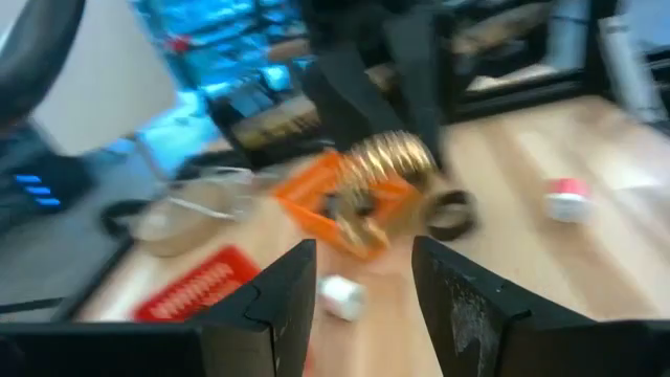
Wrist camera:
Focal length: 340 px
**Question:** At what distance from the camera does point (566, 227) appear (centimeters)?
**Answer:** Approx. 32.6 cm

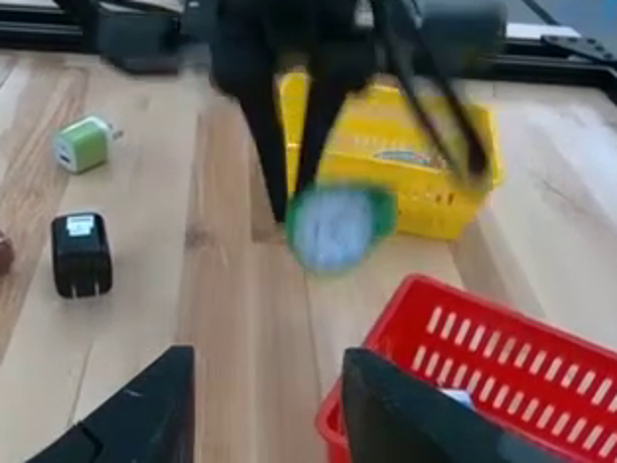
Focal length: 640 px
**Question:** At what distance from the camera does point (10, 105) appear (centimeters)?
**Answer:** Approx. 51.7 cm

